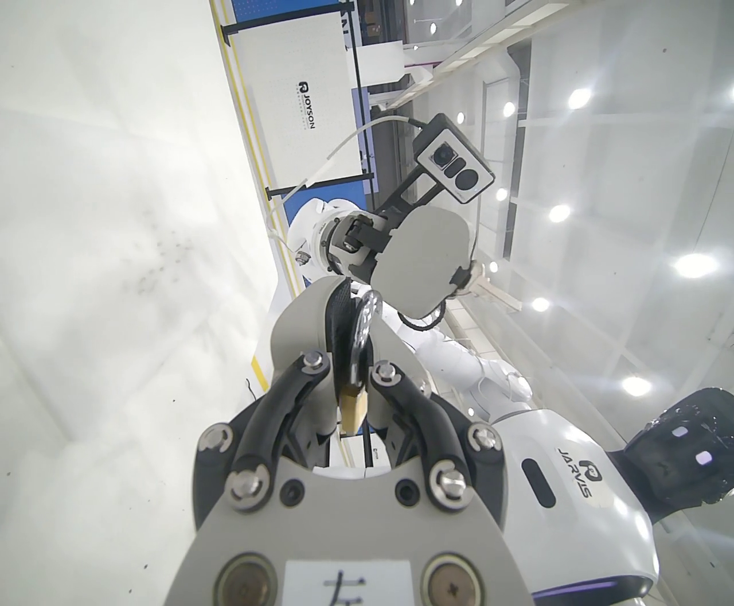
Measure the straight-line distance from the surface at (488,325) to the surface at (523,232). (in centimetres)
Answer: Roughly 321 centimetres.
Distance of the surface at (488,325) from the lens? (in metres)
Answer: Maybe 9.34 metres.
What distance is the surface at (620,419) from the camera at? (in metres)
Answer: 6.00 metres, roughly.
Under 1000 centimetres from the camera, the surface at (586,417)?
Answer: Yep
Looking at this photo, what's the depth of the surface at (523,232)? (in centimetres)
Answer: It's roughly 782 centimetres from the lens.
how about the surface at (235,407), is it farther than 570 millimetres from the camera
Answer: Nope
